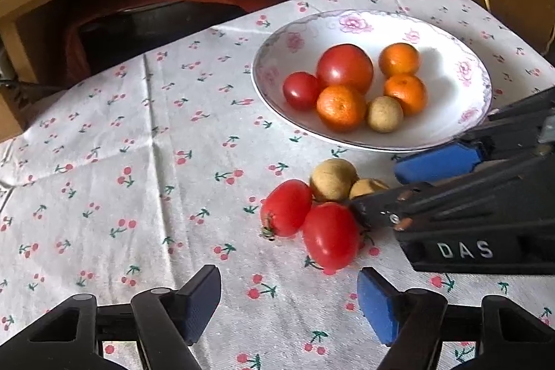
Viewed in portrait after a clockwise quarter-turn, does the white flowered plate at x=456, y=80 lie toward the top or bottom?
Bottom

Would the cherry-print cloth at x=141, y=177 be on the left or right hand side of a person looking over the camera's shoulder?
Left

